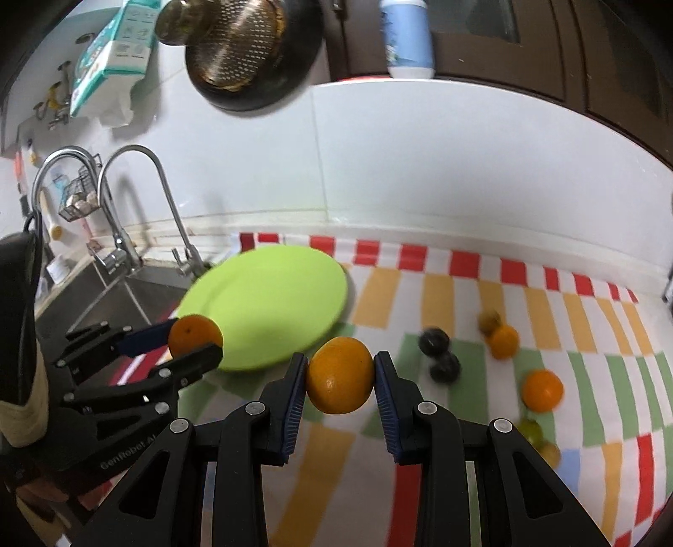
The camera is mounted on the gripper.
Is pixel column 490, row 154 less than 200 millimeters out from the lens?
No

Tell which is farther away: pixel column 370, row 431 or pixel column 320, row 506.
Pixel column 370, row 431

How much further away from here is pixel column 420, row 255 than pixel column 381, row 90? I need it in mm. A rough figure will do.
101 millimeters

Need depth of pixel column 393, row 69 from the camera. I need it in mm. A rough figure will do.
229 millimeters

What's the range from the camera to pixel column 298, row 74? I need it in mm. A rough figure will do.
234 millimeters

